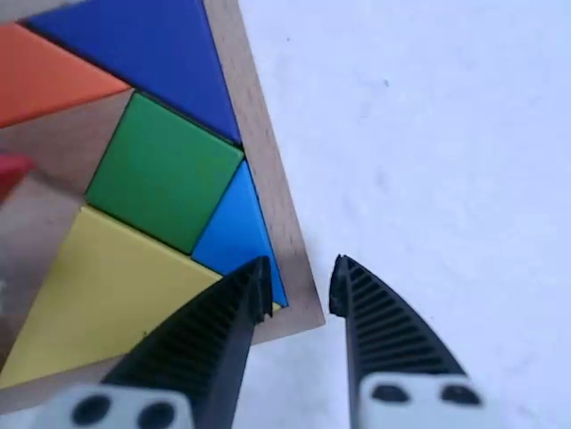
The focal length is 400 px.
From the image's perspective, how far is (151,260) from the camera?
0.406ft

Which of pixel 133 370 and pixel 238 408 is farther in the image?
pixel 238 408

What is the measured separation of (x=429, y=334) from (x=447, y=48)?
0.086m

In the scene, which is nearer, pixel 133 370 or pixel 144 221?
pixel 133 370

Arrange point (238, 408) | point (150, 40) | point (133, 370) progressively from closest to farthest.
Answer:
point (133, 370)
point (150, 40)
point (238, 408)

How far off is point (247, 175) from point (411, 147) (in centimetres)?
5.3

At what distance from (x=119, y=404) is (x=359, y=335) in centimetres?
5.1

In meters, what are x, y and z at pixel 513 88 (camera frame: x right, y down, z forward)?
(0.068, -0.039, 0.125)

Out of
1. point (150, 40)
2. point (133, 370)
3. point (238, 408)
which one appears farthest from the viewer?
point (238, 408)

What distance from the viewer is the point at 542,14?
122 millimetres

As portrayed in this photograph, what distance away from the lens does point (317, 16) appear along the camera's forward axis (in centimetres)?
12.2

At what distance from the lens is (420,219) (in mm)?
132

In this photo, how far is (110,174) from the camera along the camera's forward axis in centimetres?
11.8

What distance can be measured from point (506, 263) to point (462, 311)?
0.071 feet

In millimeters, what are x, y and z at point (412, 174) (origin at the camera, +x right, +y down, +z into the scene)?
(38, -13, 129)

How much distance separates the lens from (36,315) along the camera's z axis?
0.416 ft

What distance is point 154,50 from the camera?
11.2 centimetres

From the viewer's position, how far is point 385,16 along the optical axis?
122mm

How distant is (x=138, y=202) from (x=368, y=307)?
73 millimetres

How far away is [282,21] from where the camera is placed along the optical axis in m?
0.122

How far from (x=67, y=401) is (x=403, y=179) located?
0.345ft

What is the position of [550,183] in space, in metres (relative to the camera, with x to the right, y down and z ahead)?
(0.082, -0.010, 0.130)
